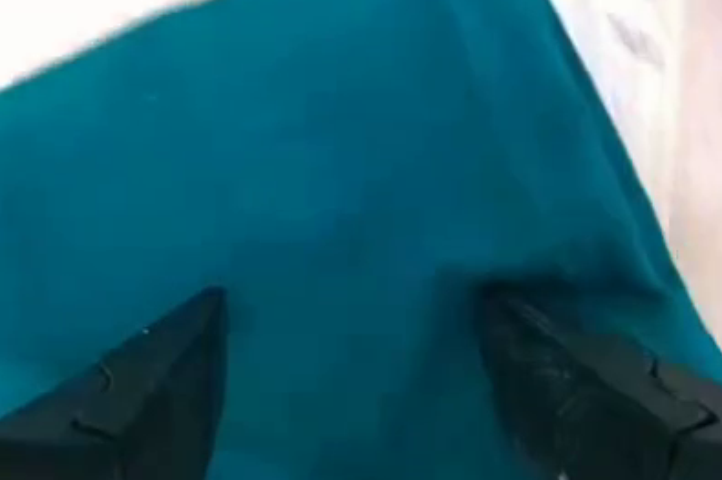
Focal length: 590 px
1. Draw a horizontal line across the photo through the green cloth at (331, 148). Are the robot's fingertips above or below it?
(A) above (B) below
(B)
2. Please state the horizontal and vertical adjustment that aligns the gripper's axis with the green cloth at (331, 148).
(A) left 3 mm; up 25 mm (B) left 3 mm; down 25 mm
(A)
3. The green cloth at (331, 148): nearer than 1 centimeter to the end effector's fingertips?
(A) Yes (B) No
(B)
